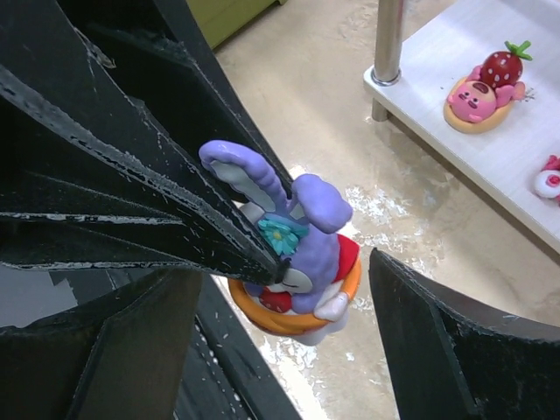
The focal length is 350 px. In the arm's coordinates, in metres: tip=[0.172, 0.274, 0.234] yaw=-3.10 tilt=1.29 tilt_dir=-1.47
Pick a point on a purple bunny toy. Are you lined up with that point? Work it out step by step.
Purple bunny toy: at (300, 227)
Spot straight below the gripper: (283, 256)
Error right in the picture ≈ 0.016 m
Error up in the picture ≈ -0.006 m, after correcting for the viewing angle (in raw pixels, the point is above the landing spot)
Picture right, in the arm's axes = (cos(yaw), sin(yaw)) = (cos(-3.10), sin(-3.10)) = (-0.999, -0.042)
Picture up, in the arm's axes = (-sin(yaw), cos(yaw)) = (0.042, -0.999)
Move = error right × picture right + error up × picture up = 0.016 × (-0.999, -0.042) + (-0.006) × (0.042, -0.999) = (-0.016, 0.005) m
New position = tip + move = (0.172, 0.274) + (-0.016, 0.005) = (0.156, 0.279) m
Distance to move = √((-0.016)² + 0.005²) = 0.017 m
Lined up (within 0.02 m)? 0.017 < 0.02, so yes
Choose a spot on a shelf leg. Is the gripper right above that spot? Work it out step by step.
Shelf leg: at (386, 73)
Spot straight below the gripper: (283, 256)
Error right in the picture ≈ 0.075 m
Error up in the picture ≈ 0.221 m
Picture right, in the arm's axes = (cos(yaw), sin(yaw)) = (cos(-3.10), sin(-3.10)) = (-0.999, -0.042)
Picture up, in the arm's axes = (-sin(yaw), cos(yaw)) = (0.042, -0.999)
Move = error right × picture right + error up × picture up = 0.075 × (-0.999, -0.042) + 0.221 × (0.042, -0.999) = (-0.066, -0.224) m
New position = tip + move = (0.172, 0.274) + (-0.066, -0.224) = (0.106, 0.050) m
Distance to move = √((-0.066)² + (-0.224)²) = 0.234 m
Lined up (within 0.02 m)? 0.234 ≥ 0.02, so no
